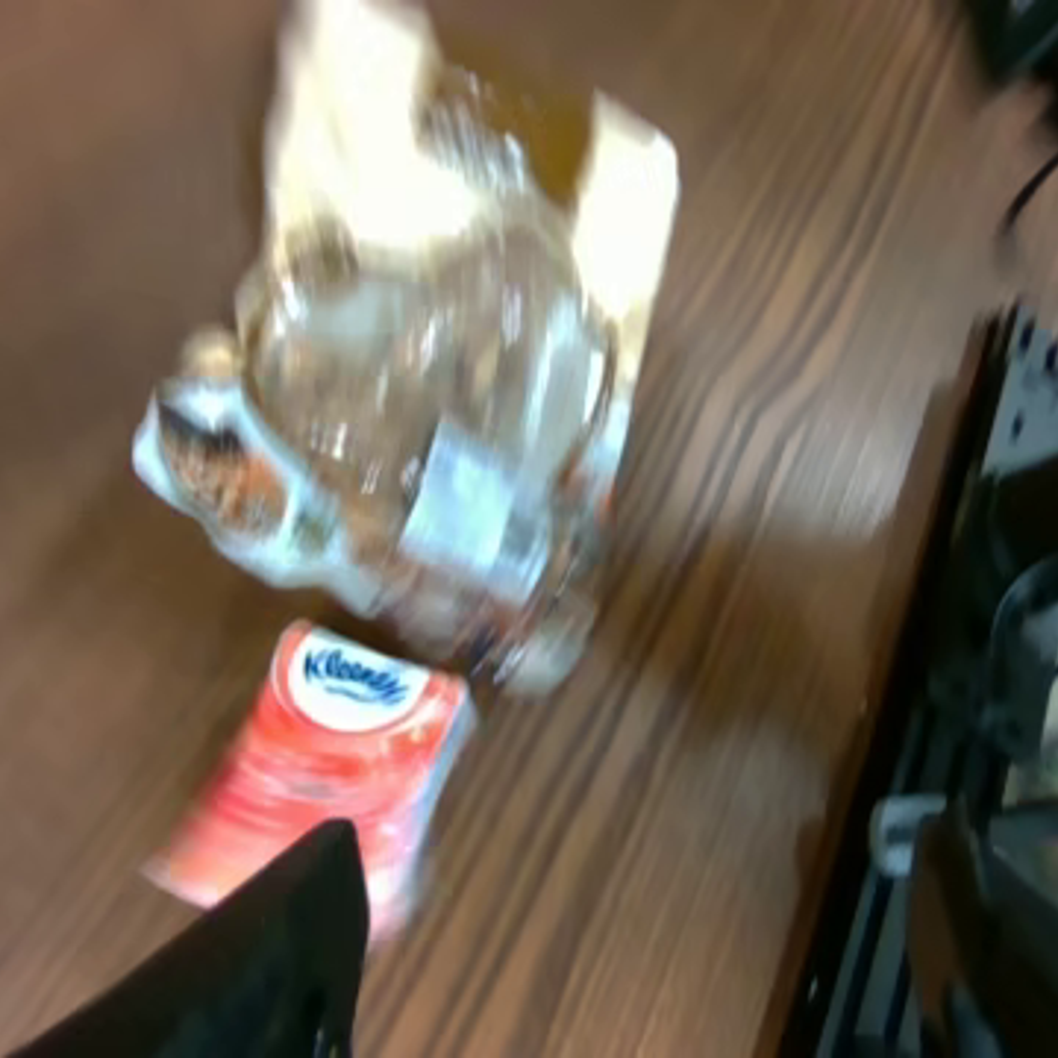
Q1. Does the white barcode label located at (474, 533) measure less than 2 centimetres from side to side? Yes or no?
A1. no

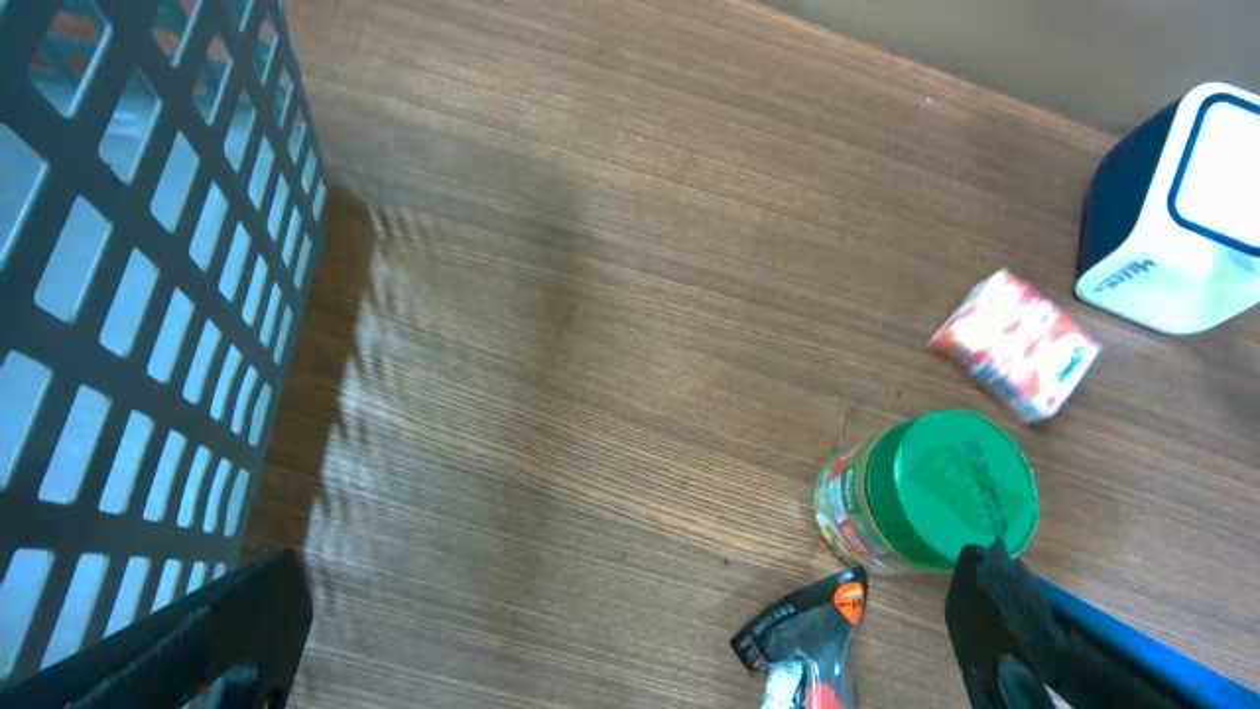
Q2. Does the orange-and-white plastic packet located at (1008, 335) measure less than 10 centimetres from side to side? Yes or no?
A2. yes

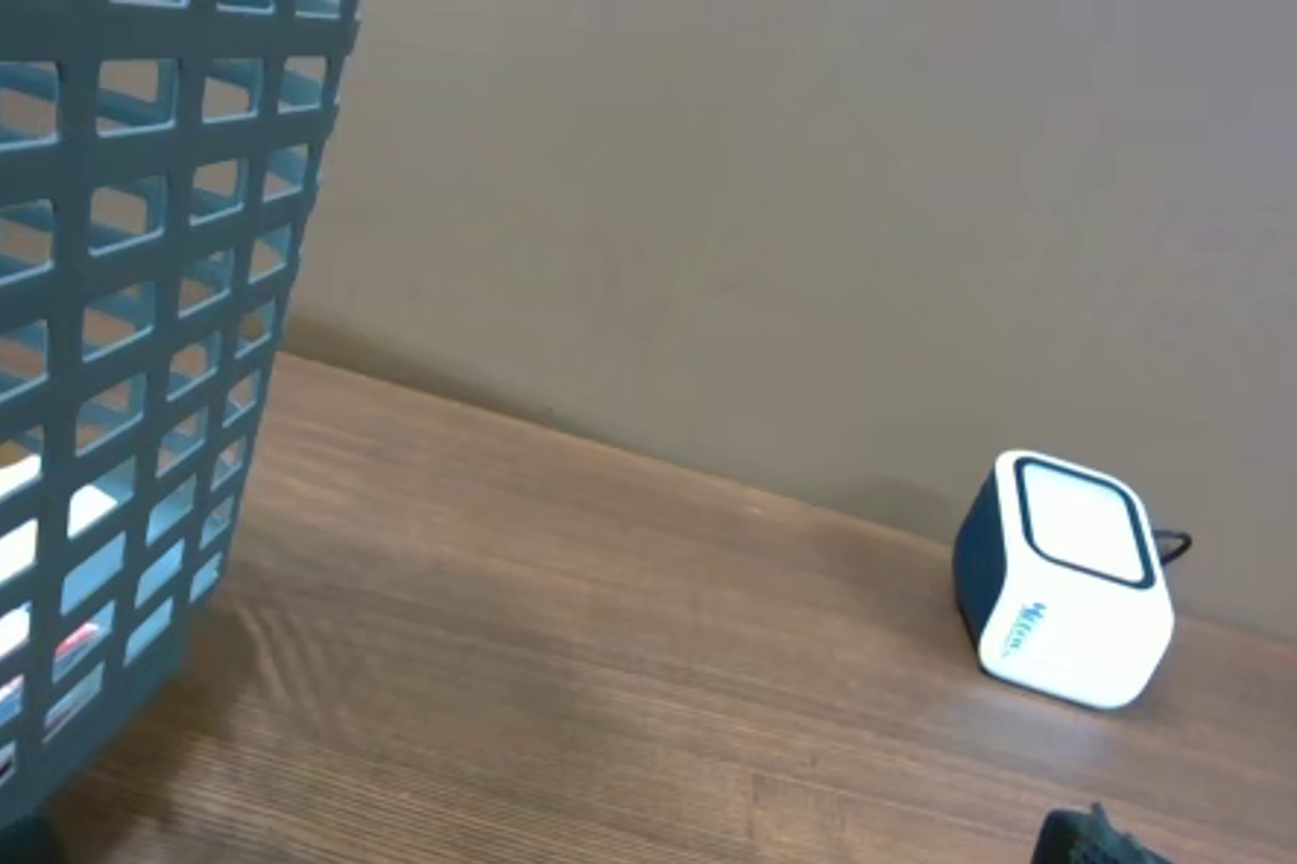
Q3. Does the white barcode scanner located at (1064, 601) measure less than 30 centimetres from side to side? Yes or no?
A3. yes

